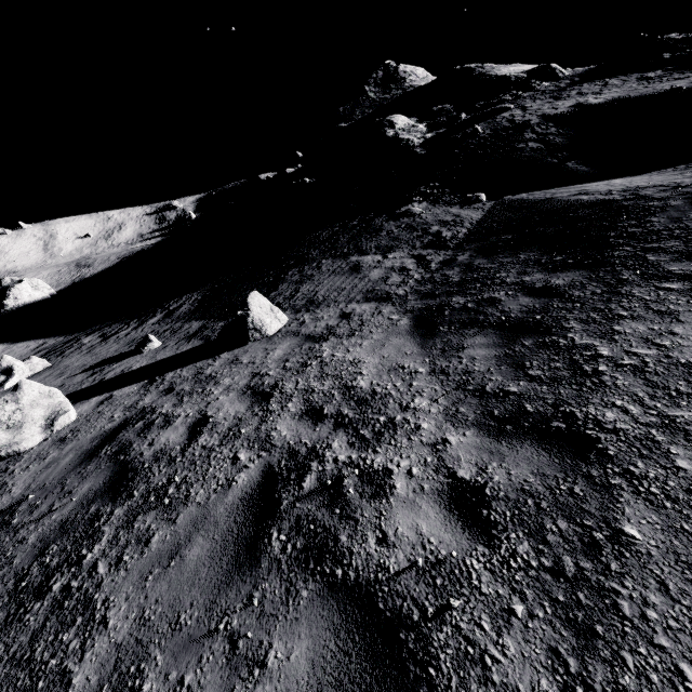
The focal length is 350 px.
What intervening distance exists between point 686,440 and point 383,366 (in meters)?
3.38

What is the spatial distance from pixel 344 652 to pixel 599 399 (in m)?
2.98

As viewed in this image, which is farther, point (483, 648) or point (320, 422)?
point (320, 422)

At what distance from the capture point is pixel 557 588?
6.93 feet

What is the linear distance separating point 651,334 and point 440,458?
275 centimetres

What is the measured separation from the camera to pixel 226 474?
4008 millimetres

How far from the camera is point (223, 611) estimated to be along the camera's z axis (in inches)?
102

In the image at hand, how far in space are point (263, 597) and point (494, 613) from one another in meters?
1.63

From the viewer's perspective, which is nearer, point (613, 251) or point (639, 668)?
point (639, 668)

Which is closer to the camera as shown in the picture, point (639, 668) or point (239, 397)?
point (639, 668)

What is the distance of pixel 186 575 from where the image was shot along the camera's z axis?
117 inches

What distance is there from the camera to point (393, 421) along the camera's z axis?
4035 mm

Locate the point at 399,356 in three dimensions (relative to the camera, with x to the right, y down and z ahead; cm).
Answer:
(85, 16, 546)

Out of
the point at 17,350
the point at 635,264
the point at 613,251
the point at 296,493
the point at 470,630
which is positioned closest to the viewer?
the point at 470,630

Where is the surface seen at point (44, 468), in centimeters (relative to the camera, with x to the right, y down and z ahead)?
(-495, 202, 569)

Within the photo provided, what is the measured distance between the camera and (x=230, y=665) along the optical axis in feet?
7.46

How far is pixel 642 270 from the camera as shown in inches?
197

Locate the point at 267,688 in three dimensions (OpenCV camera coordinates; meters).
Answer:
(-0.48, 2.08, 2.11)

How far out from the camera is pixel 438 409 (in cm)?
400

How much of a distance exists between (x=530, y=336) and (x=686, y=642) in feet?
11.1

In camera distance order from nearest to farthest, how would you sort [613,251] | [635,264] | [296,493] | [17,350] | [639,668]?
[639,668] → [296,493] → [635,264] → [613,251] → [17,350]

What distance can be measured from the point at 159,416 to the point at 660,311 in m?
7.45

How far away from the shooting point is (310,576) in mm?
2623
